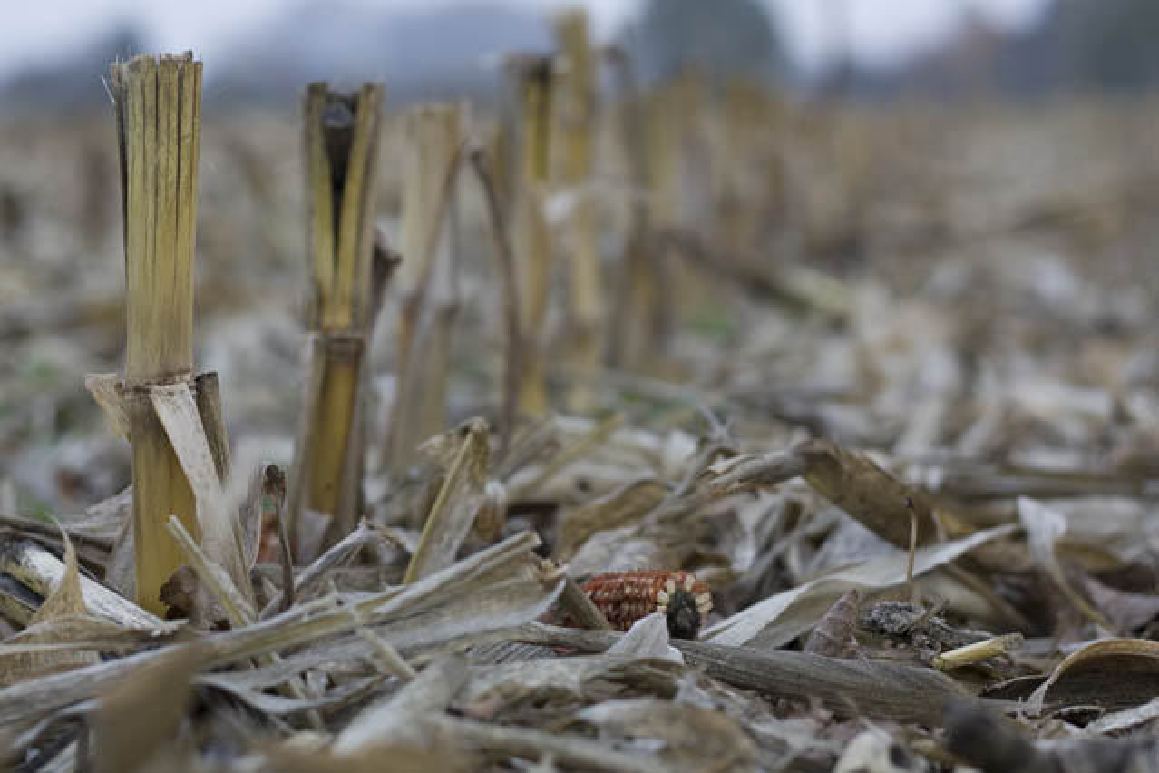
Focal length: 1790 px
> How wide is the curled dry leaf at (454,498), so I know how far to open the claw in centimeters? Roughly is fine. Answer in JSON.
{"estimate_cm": 2}
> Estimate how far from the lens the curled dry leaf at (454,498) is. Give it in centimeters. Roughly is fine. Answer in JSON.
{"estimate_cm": 68}
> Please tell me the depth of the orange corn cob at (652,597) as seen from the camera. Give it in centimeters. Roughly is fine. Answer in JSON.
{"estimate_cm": 65}
